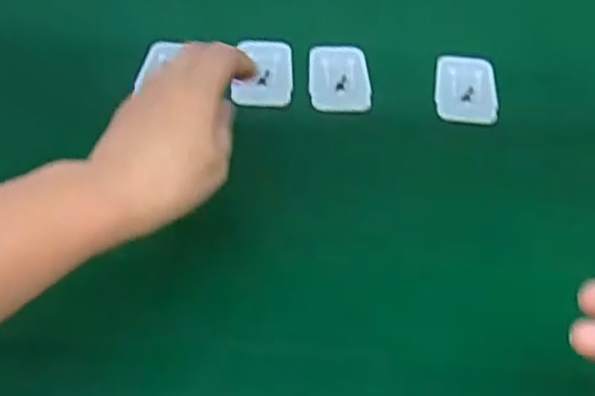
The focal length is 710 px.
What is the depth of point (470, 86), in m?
0.54
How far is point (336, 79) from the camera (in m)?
0.55
